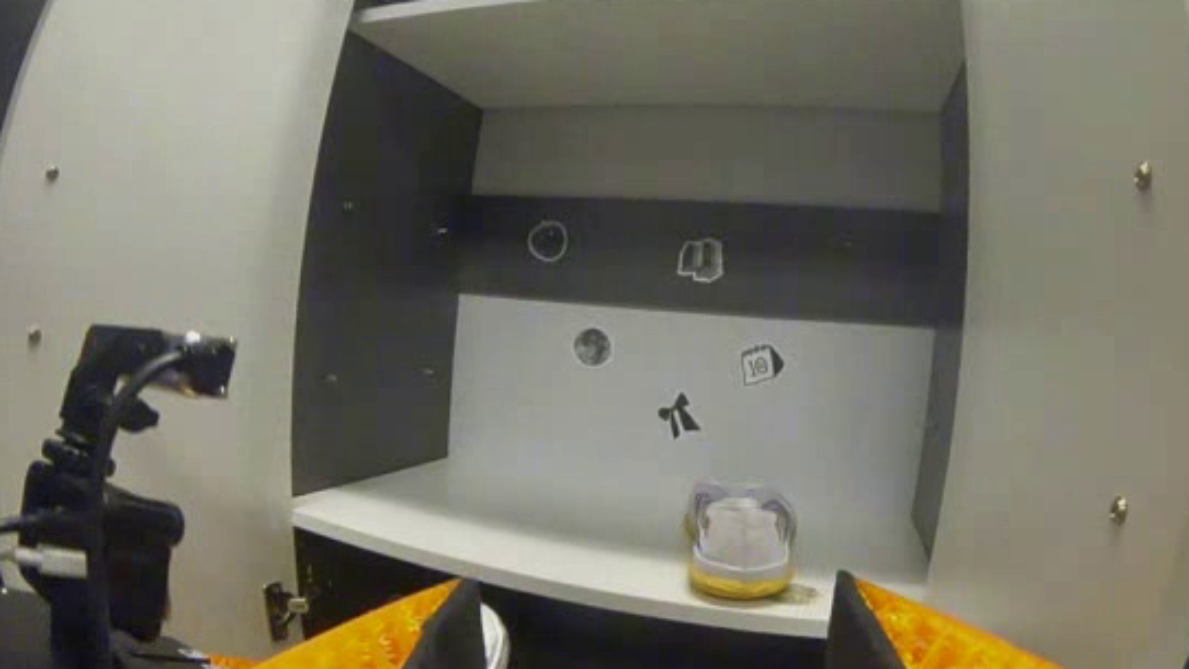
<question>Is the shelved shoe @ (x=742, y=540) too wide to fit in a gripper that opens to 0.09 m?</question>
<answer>No</answer>
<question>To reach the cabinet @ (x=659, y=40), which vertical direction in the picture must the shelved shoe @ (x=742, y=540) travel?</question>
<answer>Up</answer>
